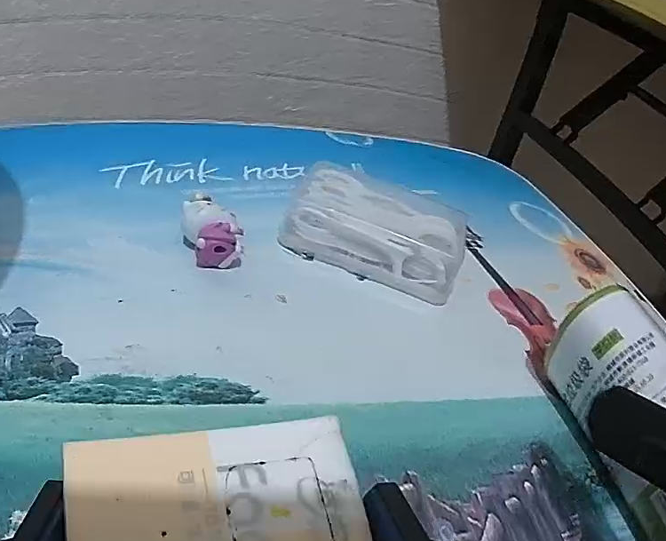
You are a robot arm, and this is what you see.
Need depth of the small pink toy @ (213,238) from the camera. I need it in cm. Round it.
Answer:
I'd estimate 21 centimeters.
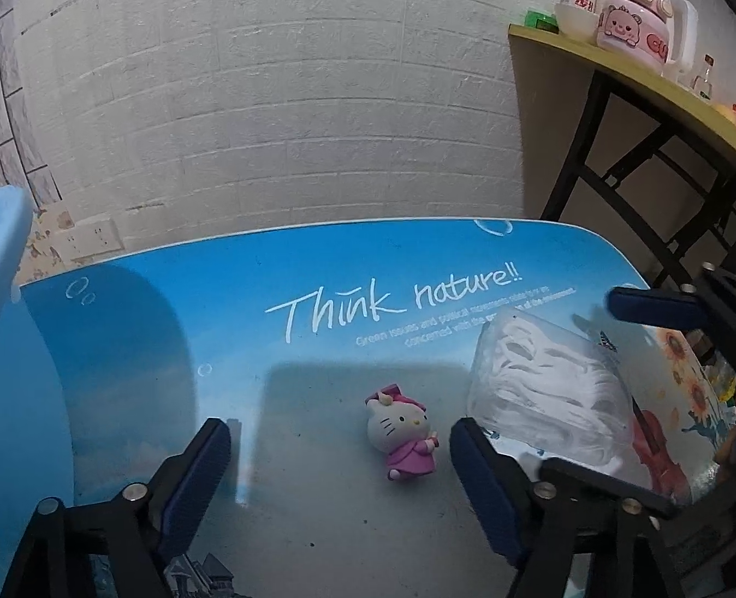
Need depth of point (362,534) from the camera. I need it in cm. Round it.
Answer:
I'd estimate 10 centimeters.
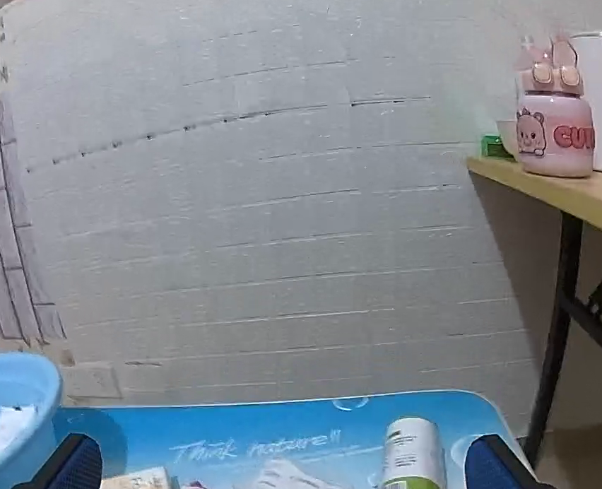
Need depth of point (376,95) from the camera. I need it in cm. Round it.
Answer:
I'd estimate 73 centimeters.
